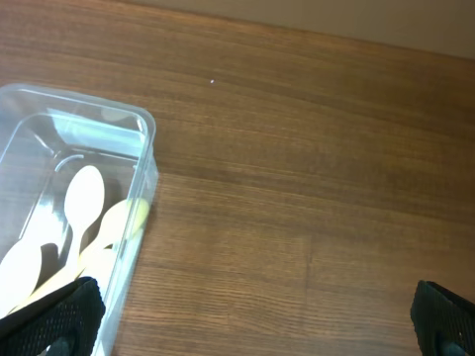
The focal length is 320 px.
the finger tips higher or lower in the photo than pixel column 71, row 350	Higher.
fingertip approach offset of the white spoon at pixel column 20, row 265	15.5 cm.
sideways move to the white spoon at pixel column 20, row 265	21.4 cm to the left.
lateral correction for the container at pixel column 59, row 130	19.3 cm to the left.
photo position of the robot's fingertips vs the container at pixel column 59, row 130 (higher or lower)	Lower.
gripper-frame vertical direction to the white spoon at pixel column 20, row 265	Down.
